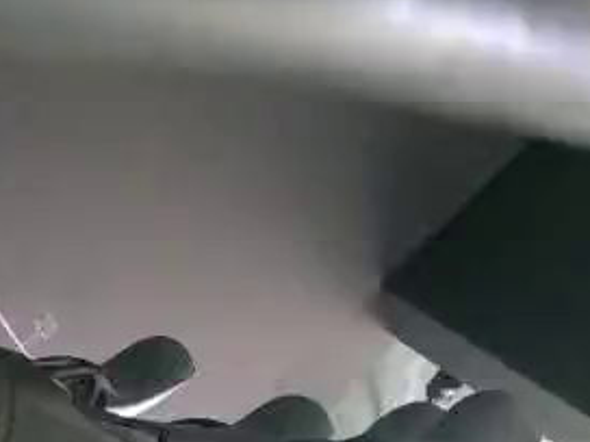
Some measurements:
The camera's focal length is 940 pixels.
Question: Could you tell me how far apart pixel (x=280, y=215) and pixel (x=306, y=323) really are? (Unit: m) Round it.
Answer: About 0.06 m.

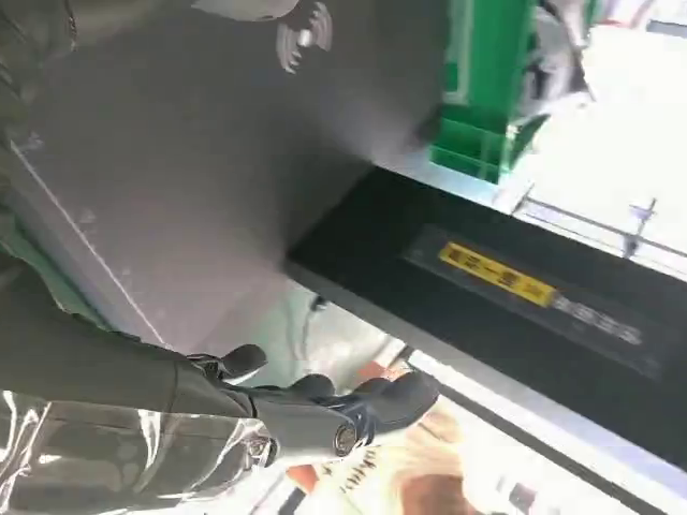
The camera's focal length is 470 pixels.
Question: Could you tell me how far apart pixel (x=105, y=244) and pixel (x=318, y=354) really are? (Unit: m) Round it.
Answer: About 0.35 m.

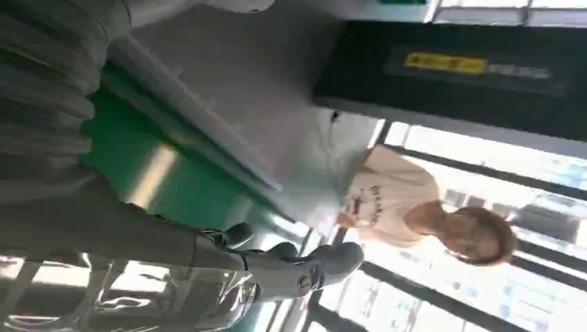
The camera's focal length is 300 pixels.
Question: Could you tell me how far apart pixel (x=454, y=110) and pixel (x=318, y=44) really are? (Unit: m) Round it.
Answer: About 0.18 m.

